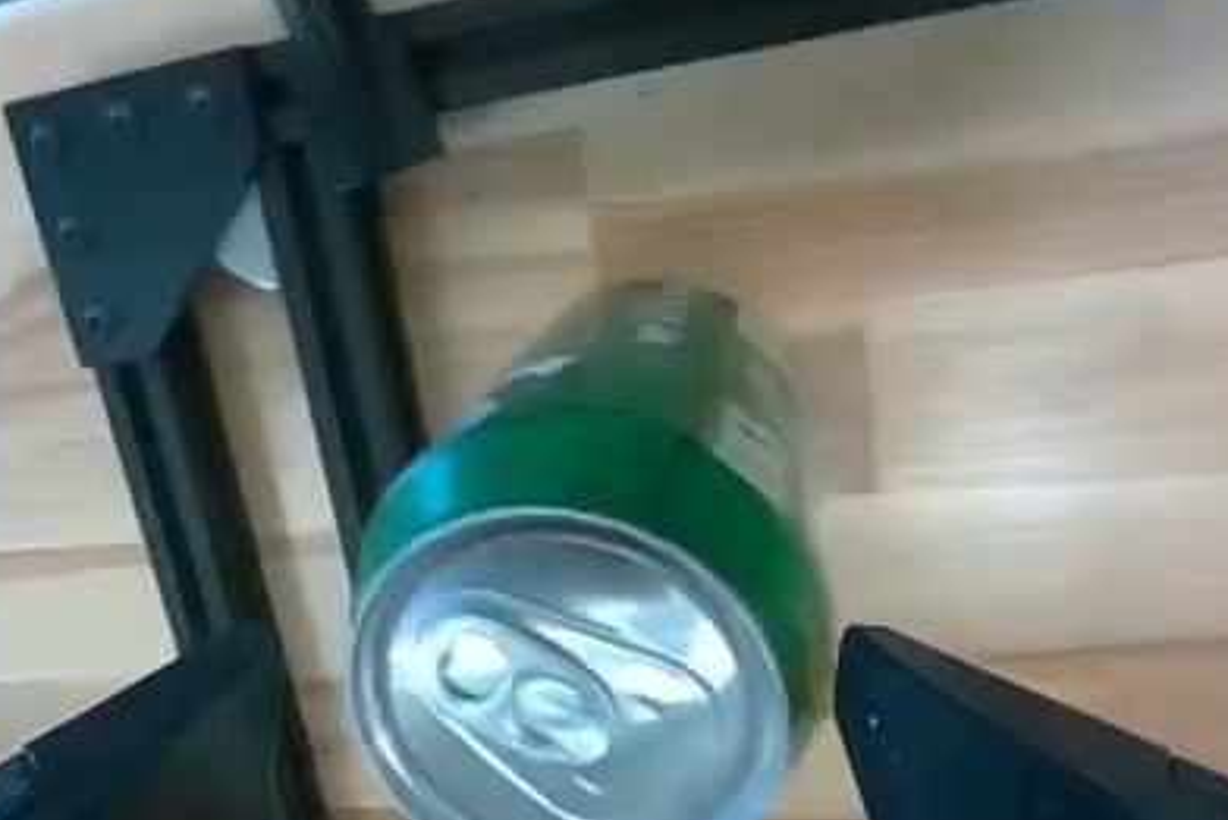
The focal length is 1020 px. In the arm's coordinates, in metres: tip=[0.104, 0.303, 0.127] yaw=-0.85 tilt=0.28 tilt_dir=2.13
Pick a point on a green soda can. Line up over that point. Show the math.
Green soda can: pixel (592, 655)
Where the gripper would land: (564, 668)
Gap right in the image ~ 0.003 m
Gap up in the image ~ 0.004 m
Image right, in the arm's axes = (cos(yaw), sin(yaw)) = (cos(-0.85), sin(-0.85)) = (0.660, -0.751)
Image up, in the arm's axes = (-sin(yaw), cos(yaw)) = (0.751, 0.660)
Move = gap right * image right + gap up * image up = 0.003 * (0.660, -0.751) + 0.004 * (0.751, 0.660) = (0.005, 0.000) m
New position = tip + move = (0.104, 0.303) + (0.005, 0.000) = (0.109, 0.303) m
Length of the move = sqrt(0.005**2 + 0.000**2) = 0.005 m
Lined up before moving (within 0.02 m)? 0.005 < 0.02, so yes
